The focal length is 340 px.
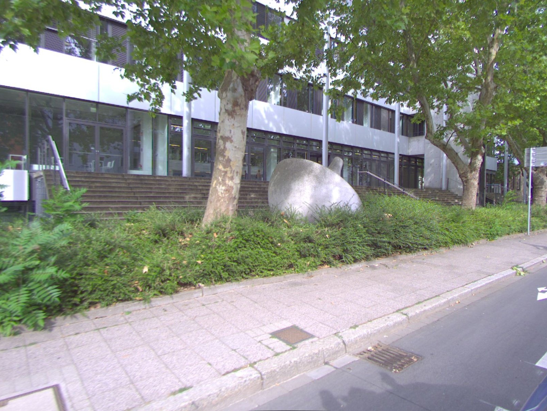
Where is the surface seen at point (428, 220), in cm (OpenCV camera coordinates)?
(387, 36, 831)

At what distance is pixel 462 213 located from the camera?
1001 cm

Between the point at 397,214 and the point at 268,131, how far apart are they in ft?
48.3

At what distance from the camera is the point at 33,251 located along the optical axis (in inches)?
140

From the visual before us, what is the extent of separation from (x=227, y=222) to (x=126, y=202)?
6.48 m

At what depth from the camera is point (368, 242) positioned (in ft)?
23.4

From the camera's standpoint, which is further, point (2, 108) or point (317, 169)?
point (2, 108)

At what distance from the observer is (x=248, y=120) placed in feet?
18.5

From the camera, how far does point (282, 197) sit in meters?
7.76

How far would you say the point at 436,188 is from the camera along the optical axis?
26.7 metres

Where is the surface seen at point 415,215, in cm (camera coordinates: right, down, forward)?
(348, 24, 815)

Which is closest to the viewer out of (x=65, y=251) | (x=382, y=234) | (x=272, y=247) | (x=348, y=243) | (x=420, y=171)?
(x=65, y=251)

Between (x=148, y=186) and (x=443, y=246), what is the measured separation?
9.57 metres

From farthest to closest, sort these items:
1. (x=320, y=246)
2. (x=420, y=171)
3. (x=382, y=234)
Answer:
(x=420, y=171), (x=382, y=234), (x=320, y=246)

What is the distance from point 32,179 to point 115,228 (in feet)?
38.4

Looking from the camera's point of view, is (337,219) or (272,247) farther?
(337,219)

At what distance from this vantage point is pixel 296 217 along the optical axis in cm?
695

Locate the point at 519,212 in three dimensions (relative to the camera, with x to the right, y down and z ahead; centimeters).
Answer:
(1124, 31, 1502)

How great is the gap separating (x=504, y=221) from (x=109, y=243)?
43.1ft

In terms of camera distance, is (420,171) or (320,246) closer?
(320,246)

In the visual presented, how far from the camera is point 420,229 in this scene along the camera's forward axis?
8.07m

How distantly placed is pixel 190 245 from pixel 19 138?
21400mm

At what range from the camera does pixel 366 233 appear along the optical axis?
6807 mm
